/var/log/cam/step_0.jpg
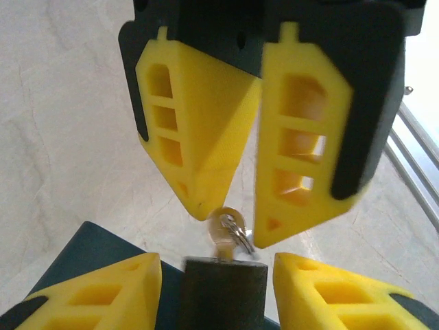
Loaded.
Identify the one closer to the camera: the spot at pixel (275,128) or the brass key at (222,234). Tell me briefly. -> The closer one is the spot at pixel (275,128).
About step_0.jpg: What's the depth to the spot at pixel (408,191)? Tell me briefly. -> Looks like 288 mm.
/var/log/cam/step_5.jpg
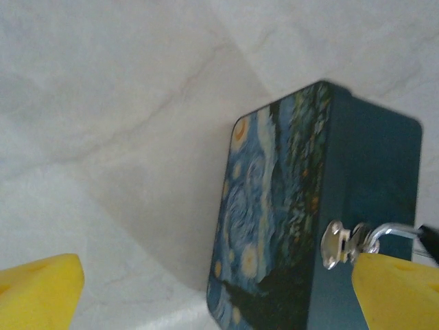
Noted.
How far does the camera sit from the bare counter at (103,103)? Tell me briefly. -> The depth is 226 mm.
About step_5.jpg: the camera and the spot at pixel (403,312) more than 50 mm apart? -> Yep
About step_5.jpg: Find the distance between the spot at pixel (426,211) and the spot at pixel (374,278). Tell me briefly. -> approx 340 mm
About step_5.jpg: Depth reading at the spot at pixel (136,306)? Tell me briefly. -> Maybe 227 mm.
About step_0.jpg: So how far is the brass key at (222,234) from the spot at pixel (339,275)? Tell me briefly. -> About 43 mm.
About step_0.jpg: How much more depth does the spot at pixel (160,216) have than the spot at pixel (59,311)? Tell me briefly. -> 194 mm more distance.
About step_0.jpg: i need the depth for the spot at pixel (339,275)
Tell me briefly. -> 73 mm from the camera.
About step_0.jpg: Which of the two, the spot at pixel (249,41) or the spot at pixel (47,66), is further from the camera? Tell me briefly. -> The spot at pixel (47,66) is further away.
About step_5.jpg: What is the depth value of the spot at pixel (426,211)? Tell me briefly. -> It's about 340 mm away.
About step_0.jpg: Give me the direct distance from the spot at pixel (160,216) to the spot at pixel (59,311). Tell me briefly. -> That's roughly 195 mm.
